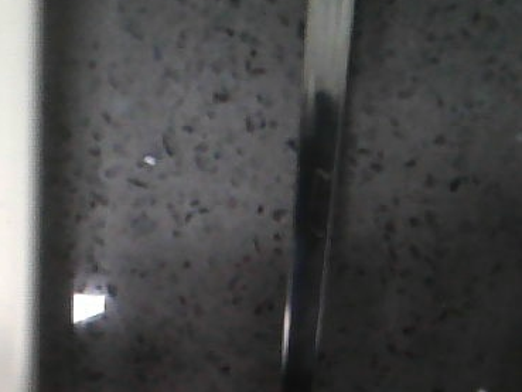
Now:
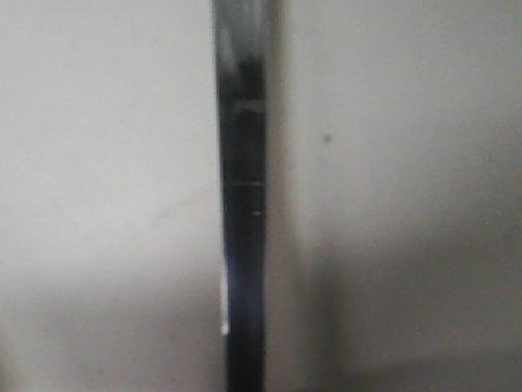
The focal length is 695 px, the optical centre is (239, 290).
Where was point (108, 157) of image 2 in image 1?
out of view
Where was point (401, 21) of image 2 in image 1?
out of view
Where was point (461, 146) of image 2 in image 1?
out of view
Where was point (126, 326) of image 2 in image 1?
out of view
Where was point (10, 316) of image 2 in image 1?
out of view
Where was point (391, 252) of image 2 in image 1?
out of view
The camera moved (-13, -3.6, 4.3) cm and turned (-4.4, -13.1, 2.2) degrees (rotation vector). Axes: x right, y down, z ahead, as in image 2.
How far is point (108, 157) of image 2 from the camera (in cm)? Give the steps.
In image 1: out of view, so can't triangulate
Depth by eye: about 11.7 cm
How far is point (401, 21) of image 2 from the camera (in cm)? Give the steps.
In image 1: out of view, so can't triangulate
Depth by eye: about 10.2 cm
